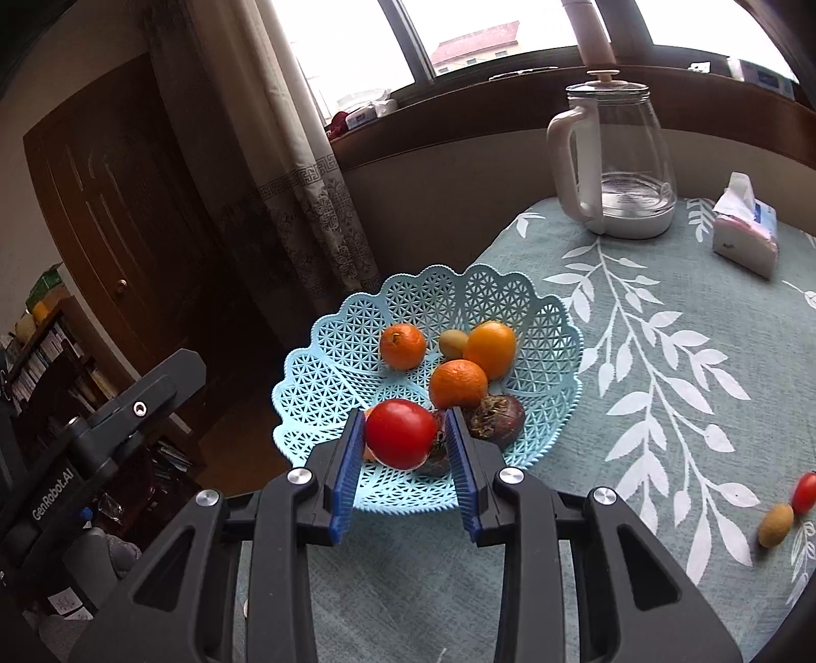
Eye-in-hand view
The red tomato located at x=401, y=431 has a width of 27 millimeters.
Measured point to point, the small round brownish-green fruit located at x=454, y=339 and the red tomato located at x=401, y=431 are 152 millimeters apart.
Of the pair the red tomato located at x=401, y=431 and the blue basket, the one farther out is the blue basket.
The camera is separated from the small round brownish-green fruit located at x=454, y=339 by 255 millimeters.
